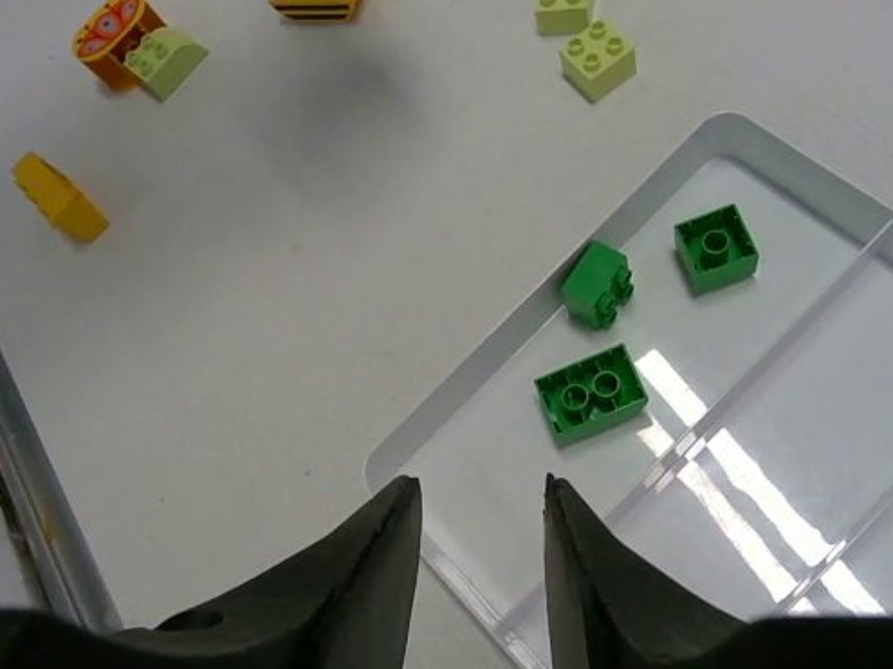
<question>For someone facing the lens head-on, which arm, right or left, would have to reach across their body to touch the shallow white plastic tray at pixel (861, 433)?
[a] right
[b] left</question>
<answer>a</answer>
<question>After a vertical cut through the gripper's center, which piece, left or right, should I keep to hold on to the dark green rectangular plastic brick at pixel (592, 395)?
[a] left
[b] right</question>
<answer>b</answer>
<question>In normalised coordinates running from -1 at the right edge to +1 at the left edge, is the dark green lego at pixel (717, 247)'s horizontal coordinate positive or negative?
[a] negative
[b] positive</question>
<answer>a</answer>
